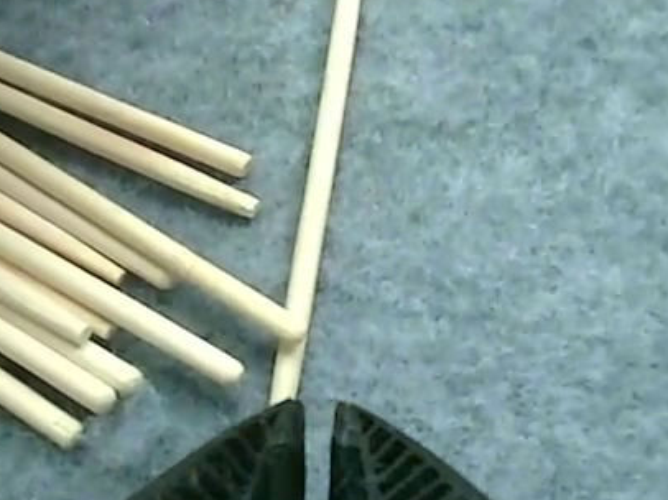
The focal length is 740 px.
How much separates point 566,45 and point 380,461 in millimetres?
111

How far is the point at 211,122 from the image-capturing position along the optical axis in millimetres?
170

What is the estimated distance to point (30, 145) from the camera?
0.552ft

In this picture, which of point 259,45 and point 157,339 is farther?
point 259,45

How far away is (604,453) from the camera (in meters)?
0.14

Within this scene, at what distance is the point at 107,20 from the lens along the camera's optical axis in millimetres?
179

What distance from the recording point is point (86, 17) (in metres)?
0.18

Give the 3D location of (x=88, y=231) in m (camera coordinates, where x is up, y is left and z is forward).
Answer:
(0.004, 0.052, 0.158)

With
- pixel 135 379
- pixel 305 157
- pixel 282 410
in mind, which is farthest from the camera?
pixel 305 157

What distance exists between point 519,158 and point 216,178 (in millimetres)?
67

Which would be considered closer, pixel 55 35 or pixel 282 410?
pixel 282 410

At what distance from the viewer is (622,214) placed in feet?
0.53

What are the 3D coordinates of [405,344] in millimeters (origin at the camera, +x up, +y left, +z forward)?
(-20, -15, 153)

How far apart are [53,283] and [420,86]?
9.0 cm

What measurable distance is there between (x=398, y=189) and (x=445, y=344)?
3.6 cm

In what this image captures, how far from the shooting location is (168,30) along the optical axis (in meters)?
0.18

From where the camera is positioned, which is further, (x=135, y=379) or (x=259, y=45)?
(x=259, y=45)

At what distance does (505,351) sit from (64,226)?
0.10 m

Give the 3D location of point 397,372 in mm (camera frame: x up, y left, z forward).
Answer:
(-25, -13, 151)

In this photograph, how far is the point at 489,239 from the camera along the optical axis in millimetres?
160

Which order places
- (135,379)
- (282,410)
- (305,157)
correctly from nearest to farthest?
(282,410)
(135,379)
(305,157)

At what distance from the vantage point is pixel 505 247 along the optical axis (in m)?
0.16

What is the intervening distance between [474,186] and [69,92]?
9.1 cm
